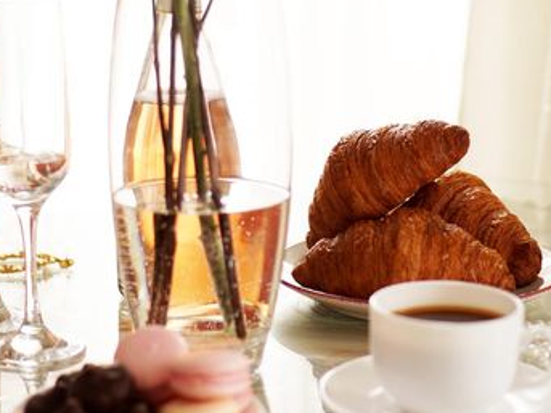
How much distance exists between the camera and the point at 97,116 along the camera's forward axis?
2.23 metres

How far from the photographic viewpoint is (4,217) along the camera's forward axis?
4.98ft

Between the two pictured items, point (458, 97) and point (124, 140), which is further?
point (458, 97)

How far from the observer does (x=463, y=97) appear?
2005mm

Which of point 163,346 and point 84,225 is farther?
point 84,225

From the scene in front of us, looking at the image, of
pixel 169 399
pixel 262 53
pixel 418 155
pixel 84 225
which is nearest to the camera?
pixel 169 399

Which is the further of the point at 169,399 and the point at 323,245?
the point at 323,245

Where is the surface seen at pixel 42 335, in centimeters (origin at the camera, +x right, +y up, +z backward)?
(-19, -10, -106)

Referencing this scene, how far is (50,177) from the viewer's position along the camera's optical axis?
3.41ft

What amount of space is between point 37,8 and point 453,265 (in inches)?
15.4

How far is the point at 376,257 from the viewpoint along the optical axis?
1.08 metres

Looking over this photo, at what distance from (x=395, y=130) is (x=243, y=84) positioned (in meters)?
0.25

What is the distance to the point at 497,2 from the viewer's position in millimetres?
1946

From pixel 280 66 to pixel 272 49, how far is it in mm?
15

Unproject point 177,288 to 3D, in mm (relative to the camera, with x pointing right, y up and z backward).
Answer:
(-72, -60, -977)

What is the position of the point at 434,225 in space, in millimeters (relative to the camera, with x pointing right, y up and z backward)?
(133, -16, -1107)

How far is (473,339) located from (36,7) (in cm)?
43

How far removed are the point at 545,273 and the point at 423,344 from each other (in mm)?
362

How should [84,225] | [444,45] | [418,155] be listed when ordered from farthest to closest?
[444,45], [84,225], [418,155]

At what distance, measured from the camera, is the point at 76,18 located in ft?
7.14

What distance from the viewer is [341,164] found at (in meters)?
1.17

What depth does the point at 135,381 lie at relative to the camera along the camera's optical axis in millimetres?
818

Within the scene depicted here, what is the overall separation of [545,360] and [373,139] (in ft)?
0.89
